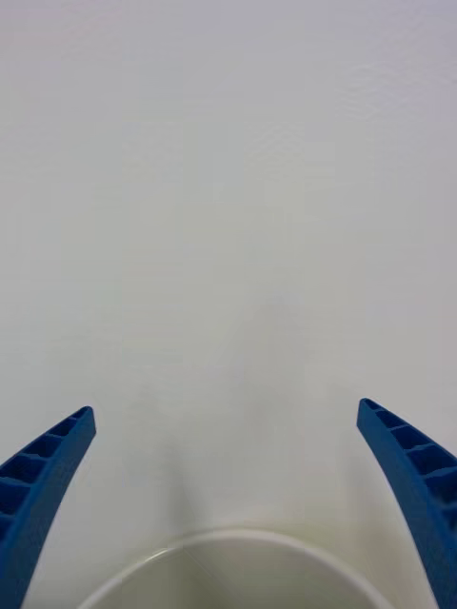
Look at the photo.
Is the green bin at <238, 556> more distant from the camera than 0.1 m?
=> Yes
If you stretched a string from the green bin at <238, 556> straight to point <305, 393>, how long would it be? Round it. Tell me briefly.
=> My estimate is 0.11 m.
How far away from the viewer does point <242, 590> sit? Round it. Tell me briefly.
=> Roughly 0.23 m from the viewpoint.
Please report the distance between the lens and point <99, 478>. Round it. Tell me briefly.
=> I'd estimate 0.24 m.
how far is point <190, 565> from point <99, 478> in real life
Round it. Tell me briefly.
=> roughly 0.08 m
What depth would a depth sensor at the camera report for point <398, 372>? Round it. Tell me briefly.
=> 0.23 m from the camera.
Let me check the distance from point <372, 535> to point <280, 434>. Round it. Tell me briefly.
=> About 0.09 m, straight-line.
